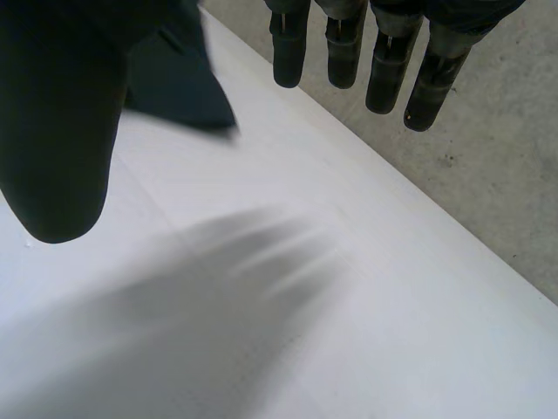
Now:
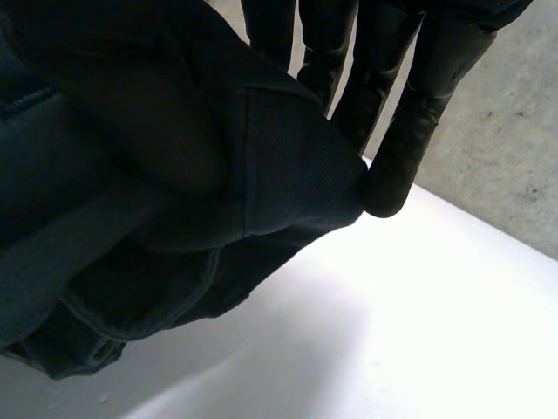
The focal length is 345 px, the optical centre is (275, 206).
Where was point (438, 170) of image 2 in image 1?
[381, 129]
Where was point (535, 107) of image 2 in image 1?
[466, 85]
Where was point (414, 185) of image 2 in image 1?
[358, 138]
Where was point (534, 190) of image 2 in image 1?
[451, 158]
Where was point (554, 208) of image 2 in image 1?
[462, 175]
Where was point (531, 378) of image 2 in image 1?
[374, 251]
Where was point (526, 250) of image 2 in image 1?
[432, 204]
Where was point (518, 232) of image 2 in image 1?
[432, 192]
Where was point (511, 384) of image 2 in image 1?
[356, 248]
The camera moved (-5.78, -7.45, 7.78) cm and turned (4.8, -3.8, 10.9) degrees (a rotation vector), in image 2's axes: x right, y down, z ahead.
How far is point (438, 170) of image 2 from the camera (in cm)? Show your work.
In image 1: (381, 129)
Lens distortion: small
Without the rotation = (381, 129) rotated by (-4.8, 3.8, -10.9) degrees = (390, 137)
Parallax in x = 390 - 438 = -48 px
Pixels from centre = 390 - 275 = 115 px
Depth = (focal length * move right - pixels from centre * move ahead) / parallax = (345 * (-5.78) - 115 * 7.78) / (-48) = (-1994.1 - 894.7) / (-48) = -2888.8 / (-48) = 60.2 cm
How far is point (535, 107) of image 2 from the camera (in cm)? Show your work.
In image 1: (466, 85)
Lens distortion: small
Without the rotation = (466, 85) rotated by (-4.8, 3.8, -10.9) degrees = (466, 77)
Parallax in x = 466 - 535 = -69 px
Pixels from centre = 466 - 275 = 191 px
Depth = (focal length * move right - pixels from centre * move ahead) / parallax = (345 * (-5.78) - 191 * 7.78) / (-69) = (-1994.1 - 1485.98) / (-69) = -3480.08 / (-69) = 50.4 cm
